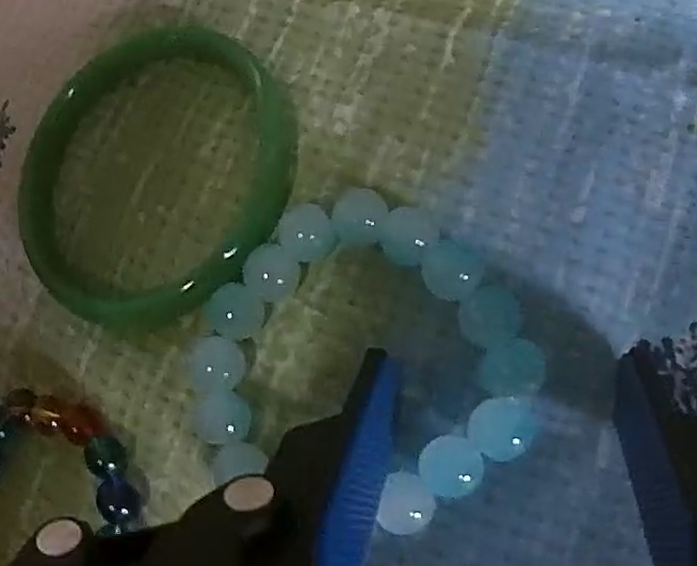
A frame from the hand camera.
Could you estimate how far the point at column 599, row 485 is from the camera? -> around 10.7 cm
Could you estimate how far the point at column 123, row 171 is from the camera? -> around 15.4 cm
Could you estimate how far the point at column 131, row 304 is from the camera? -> around 13.9 cm
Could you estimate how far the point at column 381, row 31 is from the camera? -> around 14.8 cm
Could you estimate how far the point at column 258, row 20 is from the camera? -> around 15.8 cm
